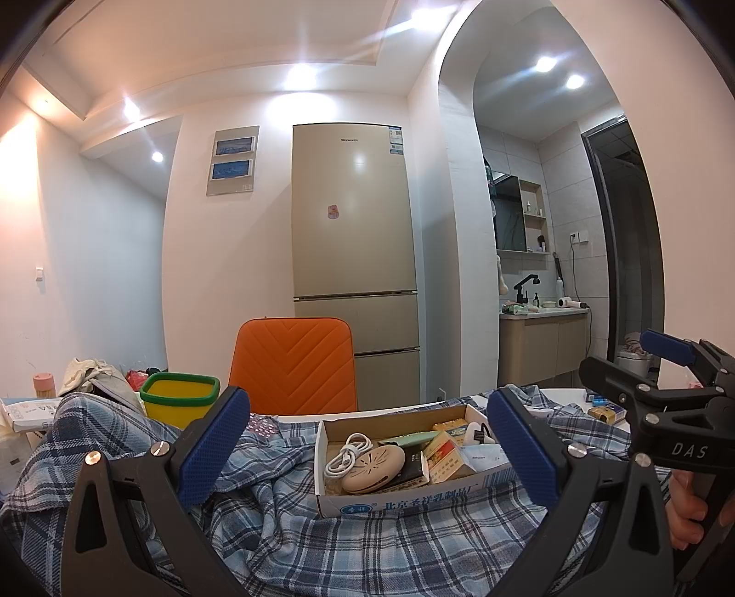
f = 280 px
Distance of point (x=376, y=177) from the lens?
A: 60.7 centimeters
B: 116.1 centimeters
B
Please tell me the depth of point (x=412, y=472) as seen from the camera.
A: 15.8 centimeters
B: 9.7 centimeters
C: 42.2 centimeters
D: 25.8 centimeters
D
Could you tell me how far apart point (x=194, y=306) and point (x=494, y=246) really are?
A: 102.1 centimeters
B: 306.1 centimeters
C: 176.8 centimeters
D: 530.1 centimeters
C
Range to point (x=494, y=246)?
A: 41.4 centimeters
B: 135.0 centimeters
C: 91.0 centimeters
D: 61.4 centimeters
B
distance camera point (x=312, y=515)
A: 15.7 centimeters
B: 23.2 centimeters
B
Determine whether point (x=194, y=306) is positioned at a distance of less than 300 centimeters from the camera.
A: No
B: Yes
B
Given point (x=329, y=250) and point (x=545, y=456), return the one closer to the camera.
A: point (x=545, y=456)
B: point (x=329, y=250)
A
